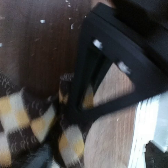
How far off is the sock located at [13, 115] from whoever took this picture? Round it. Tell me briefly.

Roughly 7 centimetres from the viewpoint.

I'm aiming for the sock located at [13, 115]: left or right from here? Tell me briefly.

Looks like left.

